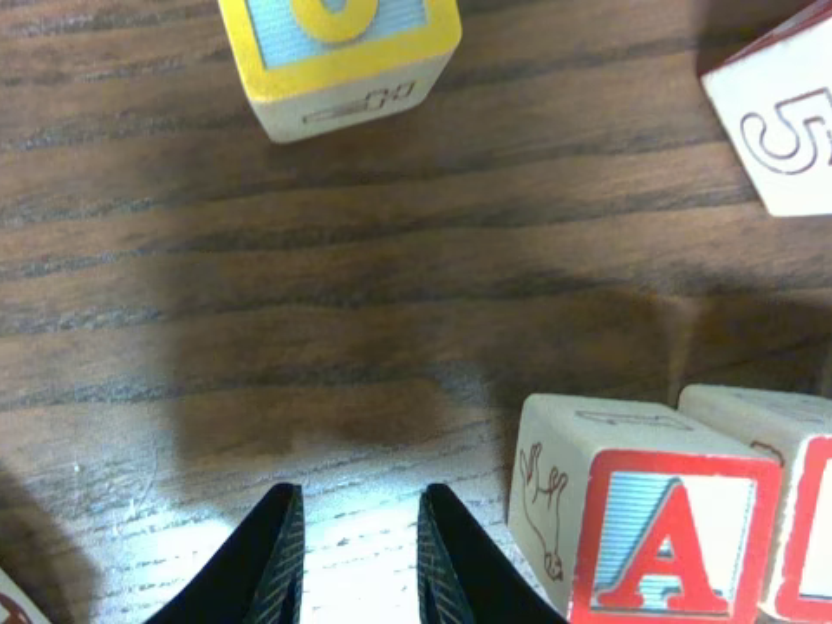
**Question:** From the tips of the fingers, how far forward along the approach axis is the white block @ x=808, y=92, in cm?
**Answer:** about 2 cm

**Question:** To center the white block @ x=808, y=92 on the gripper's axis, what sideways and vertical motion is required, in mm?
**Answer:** right by 70 mm, up by 65 mm

